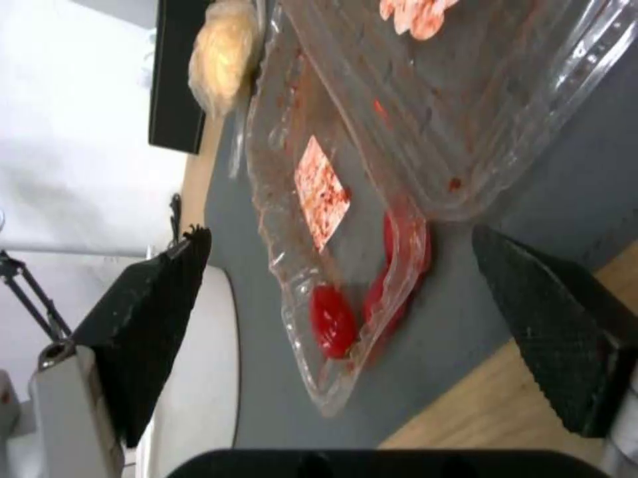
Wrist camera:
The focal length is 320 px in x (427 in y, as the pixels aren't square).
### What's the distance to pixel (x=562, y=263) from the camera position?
I'd estimate 3.5 inches.

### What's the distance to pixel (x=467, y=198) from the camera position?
I'd estimate 5.3 inches.

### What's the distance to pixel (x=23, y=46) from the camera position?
I'd estimate 23.3 inches.

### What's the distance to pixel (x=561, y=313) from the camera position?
I'd estimate 3.2 inches.

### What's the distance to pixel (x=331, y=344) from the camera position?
I'd estimate 6.6 inches.

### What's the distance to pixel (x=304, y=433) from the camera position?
I'd estimate 9.5 inches.

